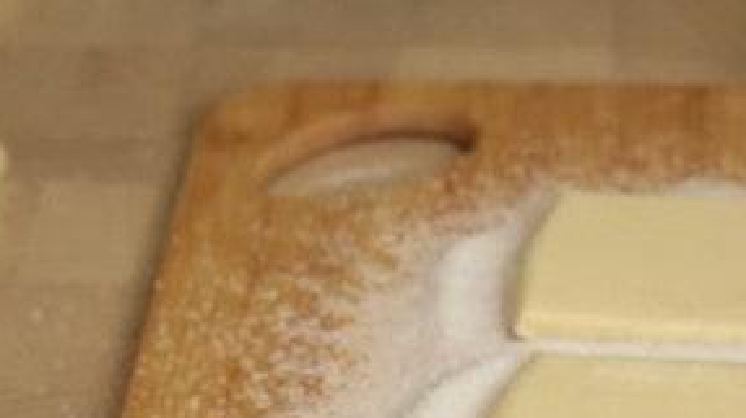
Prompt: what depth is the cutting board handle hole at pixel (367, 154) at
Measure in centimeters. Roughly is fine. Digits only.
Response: 116

